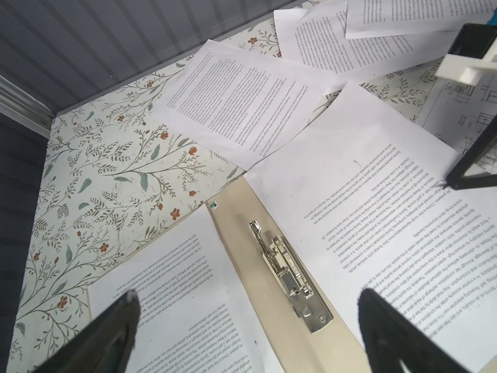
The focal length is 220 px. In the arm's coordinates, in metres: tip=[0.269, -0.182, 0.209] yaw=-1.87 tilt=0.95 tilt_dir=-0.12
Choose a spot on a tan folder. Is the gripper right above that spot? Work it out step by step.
Tan folder: pixel (328, 350)
Spot straight below the gripper: (286, 297)
Offset right in the picture ≈ 0.039 m
Offset up in the picture ≈ -0.046 m
Picture right, in the arm's axes = (cos(yaw), sin(yaw)) = (cos(-1.87), sin(-1.87)) = (-0.295, -0.956)
Picture up, in the arm's axes = (-sin(yaw), cos(yaw)) = (0.956, -0.295)
Move = offset right · picture right + offset up · picture up = 0.039 · (-0.295, -0.956) + (-0.046) · (0.956, -0.295) = (-0.055, -0.024) m
Target = tip + move = (0.269, -0.182) + (-0.055, -0.024) = (0.214, -0.206) m
Distance to move = √((-0.055)² + (-0.024)²) = 0.060 m
Lined up (within 0.02 m)? 0.060 ≥ 0.02, so no
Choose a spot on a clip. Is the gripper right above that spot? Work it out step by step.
Clip: pixel (308, 303)
Spot straight below the gripper: (286, 297)
Offset right in the picture ≈ 0.024 m
Offset up in the picture ≈ -0.005 m
Picture right, in the arm's axes = (cos(yaw), sin(yaw)) = (cos(-1.87), sin(-1.87)) = (-0.295, -0.956)
Picture up, in the arm's axes = (-sin(yaw), cos(yaw)) = (0.956, -0.295)
Move = offset right · picture right + offset up · picture up = 0.024 · (-0.295, -0.956) + (-0.005) · (0.956, -0.295) = (-0.012, -0.021) m
Target = tip + move = (0.269, -0.182) + (-0.012, -0.021) = (0.257, -0.203) m
Distance to move = √((-0.012)² + (-0.021)²) = 0.024 m
Lined up (within 0.02 m)? 0.024 ≥ 0.02, so no
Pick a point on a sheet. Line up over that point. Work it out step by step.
Sheet: pixel (459, 255)
Spot straight below the gripper: (286, 297)
Offset right in the picture ≈ 0.189 m
Offset up in the picture ≈ 0.036 m
Picture right, in the arm's axes = (cos(yaw), sin(yaw)) = (cos(-1.87), sin(-1.87)) = (-0.295, -0.956)
Picture up, in the arm's axes = (-sin(yaw), cos(yaw)) = (0.956, -0.295)
Move = offset right · picture right + offset up · picture up = 0.189 · (-0.295, -0.956) + 0.036 · (0.956, -0.295) = (-0.021, -0.191) m
Target = tip + move = (0.269, -0.182) + (-0.021, -0.191) = (0.248, -0.373) m
Distance to move = √((-0.021)² + (-0.191)²) = 0.192 m
Lined up already (within 0.02 m)? 0.192 ≥ 0.02, so no
